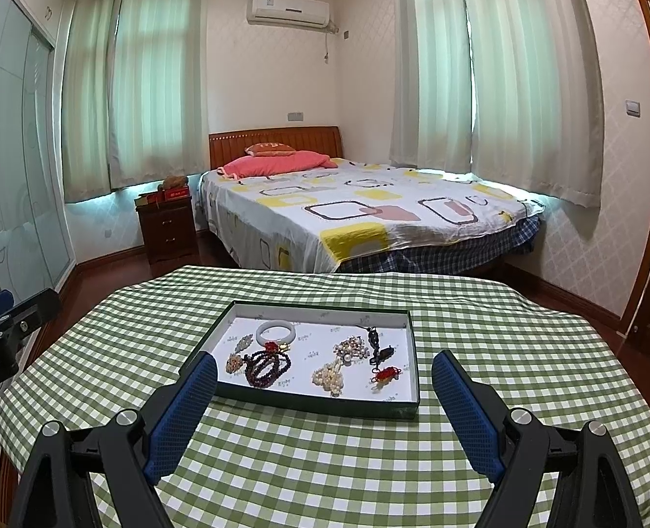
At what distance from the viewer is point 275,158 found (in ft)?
7.672

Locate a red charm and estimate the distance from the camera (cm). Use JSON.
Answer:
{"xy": [386, 374], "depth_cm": 40.0}

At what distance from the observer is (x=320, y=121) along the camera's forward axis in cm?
293.0

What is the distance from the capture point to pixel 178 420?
0.076m

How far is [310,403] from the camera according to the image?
0.349 m

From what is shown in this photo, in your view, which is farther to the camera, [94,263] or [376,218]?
[94,263]

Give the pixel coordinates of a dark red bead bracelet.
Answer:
(269, 363)

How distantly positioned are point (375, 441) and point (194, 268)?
73.8cm

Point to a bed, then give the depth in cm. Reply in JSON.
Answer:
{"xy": [364, 210], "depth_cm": 104.8}

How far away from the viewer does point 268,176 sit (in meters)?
2.149

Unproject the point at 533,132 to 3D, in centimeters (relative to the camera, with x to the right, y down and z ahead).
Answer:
(115.2, -74.4, 125.9)

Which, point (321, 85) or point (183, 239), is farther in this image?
point (321, 85)

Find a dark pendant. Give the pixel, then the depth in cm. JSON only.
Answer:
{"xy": [375, 344], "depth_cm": 47.5}

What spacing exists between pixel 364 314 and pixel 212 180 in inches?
78.86

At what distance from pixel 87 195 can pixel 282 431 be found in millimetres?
2595

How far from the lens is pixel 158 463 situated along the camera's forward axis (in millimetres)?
59

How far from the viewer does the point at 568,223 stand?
1297 mm

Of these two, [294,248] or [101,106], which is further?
[101,106]

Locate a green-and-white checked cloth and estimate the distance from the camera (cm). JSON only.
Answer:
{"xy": [325, 497], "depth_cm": 24.4}

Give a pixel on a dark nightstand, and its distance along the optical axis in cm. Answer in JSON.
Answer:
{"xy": [168, 229], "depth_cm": 214.1}

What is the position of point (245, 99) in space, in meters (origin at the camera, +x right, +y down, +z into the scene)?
(-0.747, -1.562, 2.481)

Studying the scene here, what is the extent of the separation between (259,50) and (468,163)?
2190 mm

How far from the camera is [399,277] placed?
0.732 m
